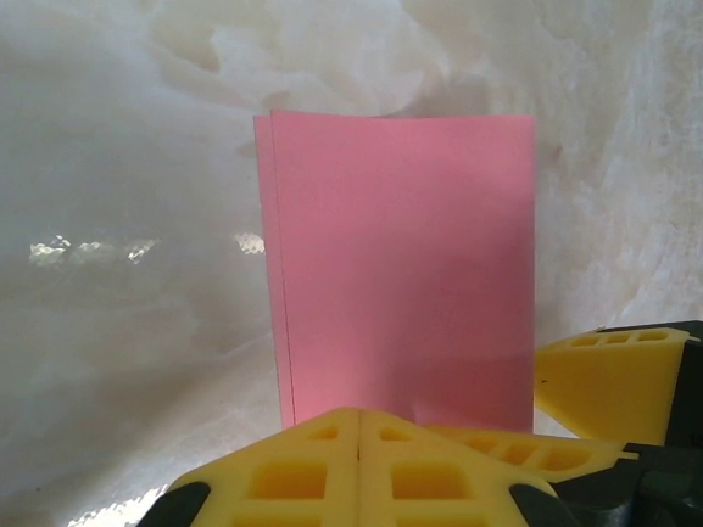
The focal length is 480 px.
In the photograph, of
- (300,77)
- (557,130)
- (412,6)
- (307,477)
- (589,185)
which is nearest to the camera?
(307,477)

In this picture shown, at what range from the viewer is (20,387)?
0.082 metres

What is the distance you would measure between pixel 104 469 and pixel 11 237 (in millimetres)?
47

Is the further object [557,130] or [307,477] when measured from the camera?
[557,130]

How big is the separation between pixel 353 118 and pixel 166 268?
0.061m

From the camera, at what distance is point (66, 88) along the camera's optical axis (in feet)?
0.273

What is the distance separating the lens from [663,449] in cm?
8.8

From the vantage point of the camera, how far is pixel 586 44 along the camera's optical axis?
20.9cm

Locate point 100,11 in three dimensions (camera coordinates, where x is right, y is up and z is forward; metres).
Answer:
(-0.045, 0.045, 0.085)

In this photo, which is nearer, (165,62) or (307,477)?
(307,477)

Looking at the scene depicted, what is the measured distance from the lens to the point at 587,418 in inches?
6.58

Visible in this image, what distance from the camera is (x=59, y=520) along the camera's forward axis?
0.289ft

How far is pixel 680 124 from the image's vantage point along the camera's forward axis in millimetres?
301

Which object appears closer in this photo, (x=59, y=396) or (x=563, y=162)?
(x=59, y=396)

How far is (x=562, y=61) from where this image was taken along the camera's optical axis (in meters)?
0.196

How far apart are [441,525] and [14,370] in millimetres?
74

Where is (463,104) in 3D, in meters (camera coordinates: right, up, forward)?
(0.037, 0.052, 0.155)

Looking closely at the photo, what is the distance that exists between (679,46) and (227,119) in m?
0.313

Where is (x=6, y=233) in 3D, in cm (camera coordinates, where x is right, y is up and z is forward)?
(-5.7, 0.5, 7.9)

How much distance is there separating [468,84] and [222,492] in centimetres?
14.1

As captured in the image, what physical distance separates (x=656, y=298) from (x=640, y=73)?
134 millimetres

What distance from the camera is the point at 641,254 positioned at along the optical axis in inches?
10.65

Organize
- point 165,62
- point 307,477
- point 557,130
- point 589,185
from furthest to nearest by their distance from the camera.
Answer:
point 589,185, point 557,130, point 165,62, point 307,477
